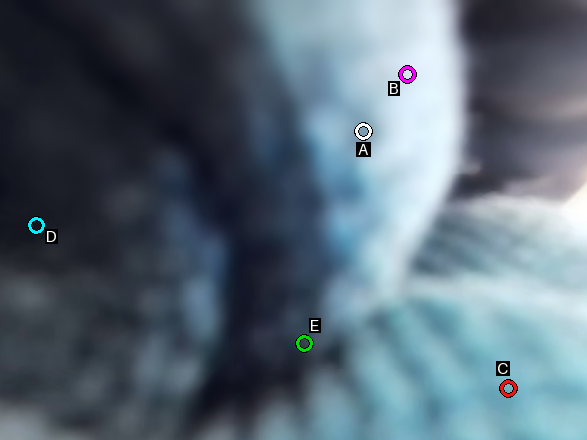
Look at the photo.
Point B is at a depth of 82 mm.
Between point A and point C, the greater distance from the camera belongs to point A.
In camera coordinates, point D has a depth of 58 mm.
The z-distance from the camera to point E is 63 mm.
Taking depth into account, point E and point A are 40 mm apart.
